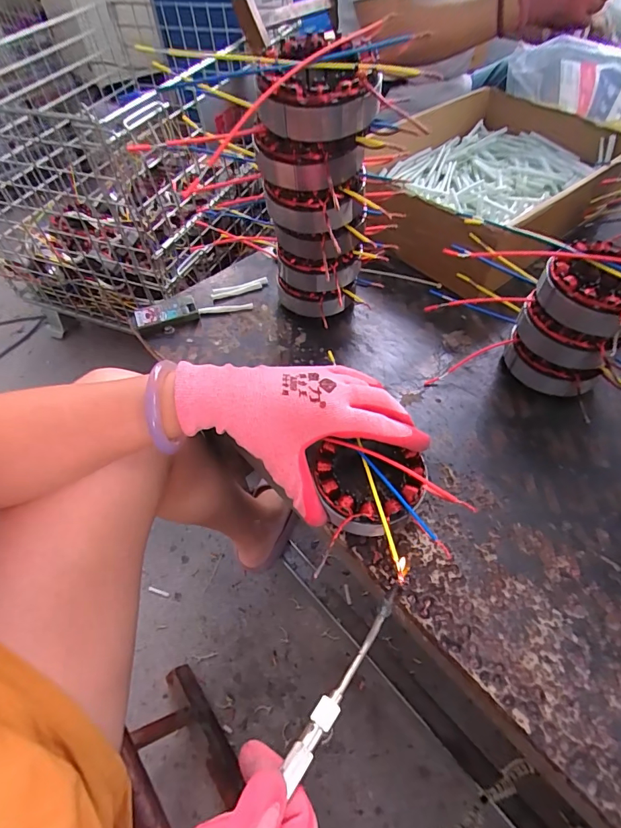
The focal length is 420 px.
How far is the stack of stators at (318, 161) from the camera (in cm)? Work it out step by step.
Edge pixels: (329, 32), (296, 315)
Actual size ≈ 25.6 cm
Size in pixels = sqrt((329 - 296)^2 + (315 - 32)^2) = 285 px
Distance = focal length * actual size / size in pixels = 420 * 25.6 / 285 = 37.7 cm
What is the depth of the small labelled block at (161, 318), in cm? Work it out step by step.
Edge pixels: (133, 324), (196, 306)
Actual size ≈ 7.3 cm
Size in pixels = sqrt((196 - 133)^2 + (324 - 306)^2) = 66 px
Distance = focal length * actual size / size in pixels = 420 * 7.3 / 66 = 46.5 cm
